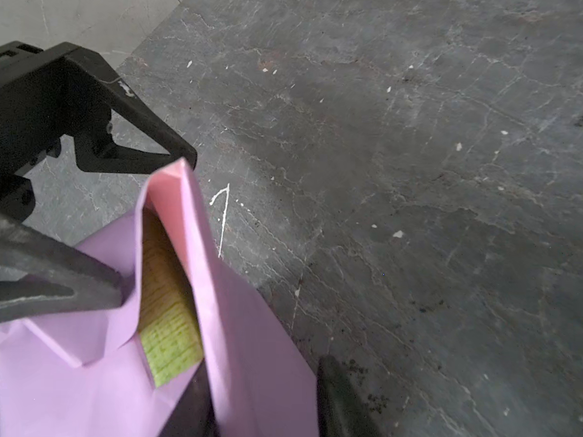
Estimate the gripper-frame move that brings the fingertips to the paper seen at (x=83, y=412).

63 mm to the left; 29 mm down; 6 mm forward

